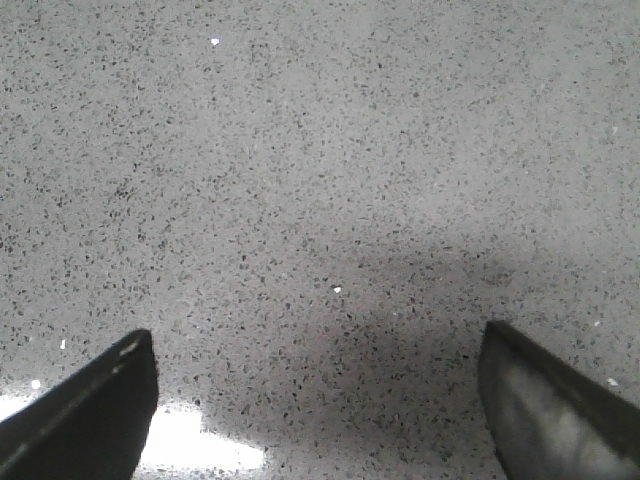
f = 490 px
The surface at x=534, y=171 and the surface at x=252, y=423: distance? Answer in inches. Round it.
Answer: Close to 8 in.
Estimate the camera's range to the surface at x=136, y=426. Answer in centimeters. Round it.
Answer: It's about 10 cm away.
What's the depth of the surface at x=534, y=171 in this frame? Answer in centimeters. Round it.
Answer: The depth is 27 cm.
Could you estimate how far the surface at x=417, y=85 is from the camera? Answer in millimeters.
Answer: It's roughly 283 mm from the lens.
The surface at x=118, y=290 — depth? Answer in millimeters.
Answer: 245 mm or so.
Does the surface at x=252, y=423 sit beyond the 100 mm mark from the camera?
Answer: yes
